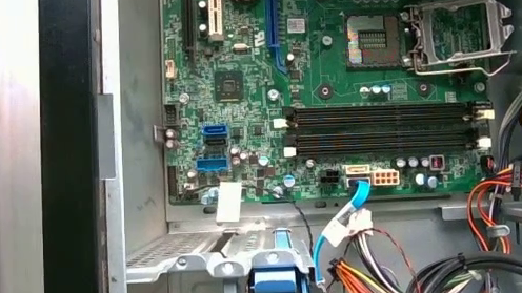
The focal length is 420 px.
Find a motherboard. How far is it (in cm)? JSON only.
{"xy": [326, 26], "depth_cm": 31.6}
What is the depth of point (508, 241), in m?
0.295
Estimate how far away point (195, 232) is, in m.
0.309
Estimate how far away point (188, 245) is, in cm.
23.7
